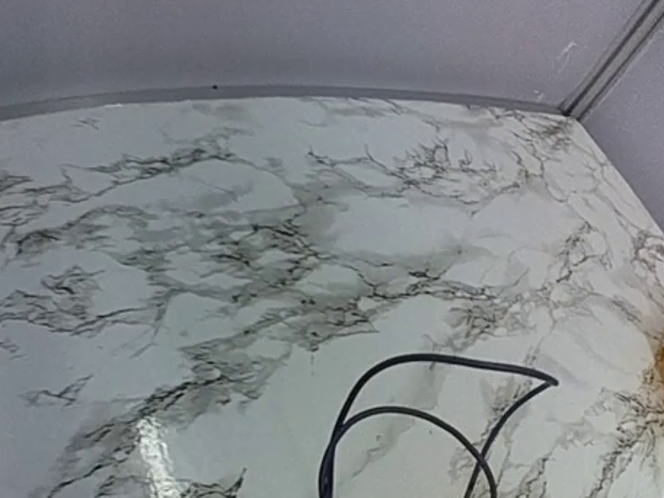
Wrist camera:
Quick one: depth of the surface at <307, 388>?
257 millimetres.
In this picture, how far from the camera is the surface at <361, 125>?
I'd estimate 420 millimetres.
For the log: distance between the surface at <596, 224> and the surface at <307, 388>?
About 383 millimetres.
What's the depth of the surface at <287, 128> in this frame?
Somewhere near 382 millimetres.
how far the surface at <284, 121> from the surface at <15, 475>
Estimated: 313 millimetres.
